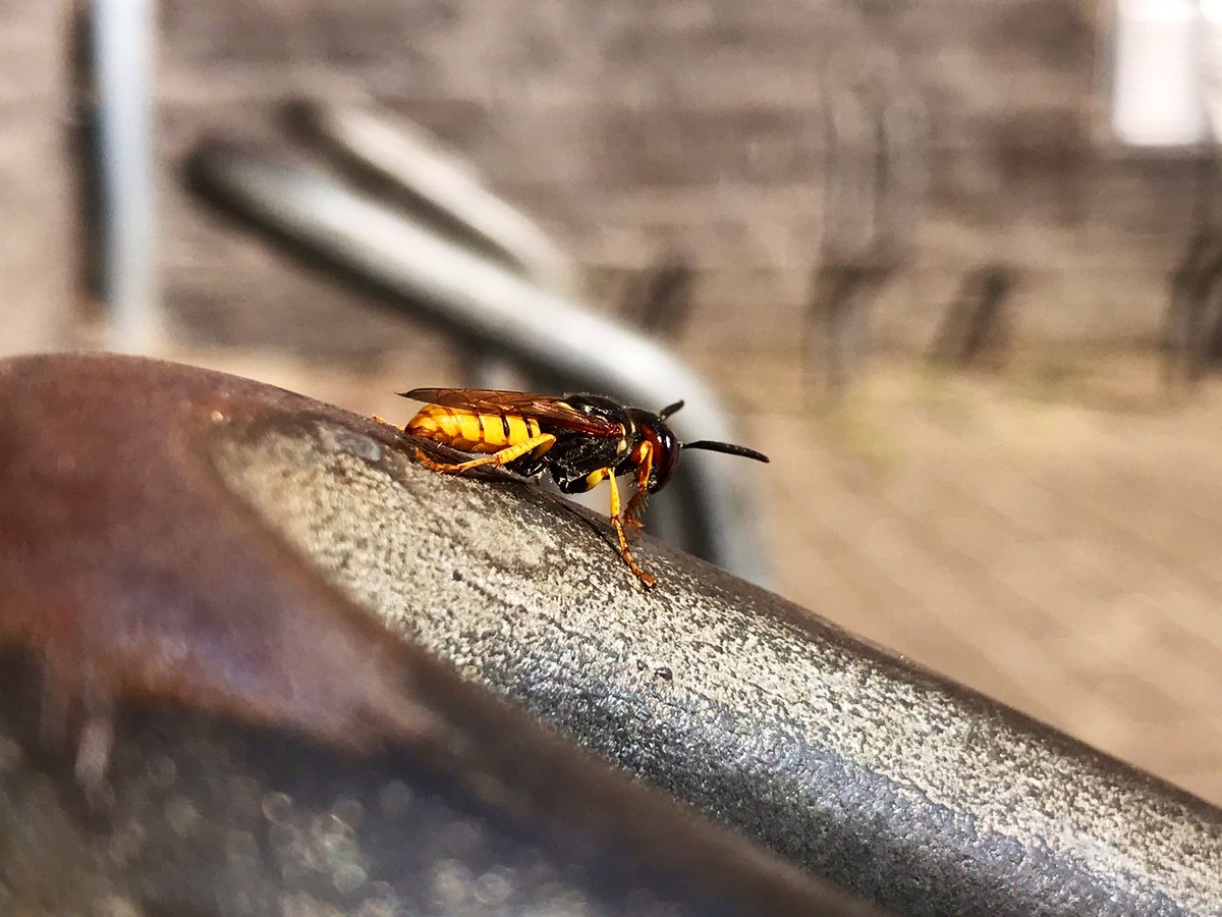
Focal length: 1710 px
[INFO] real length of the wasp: 0.018 meters
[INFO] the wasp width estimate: 0.004 meters
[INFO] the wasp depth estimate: 0.080 meters
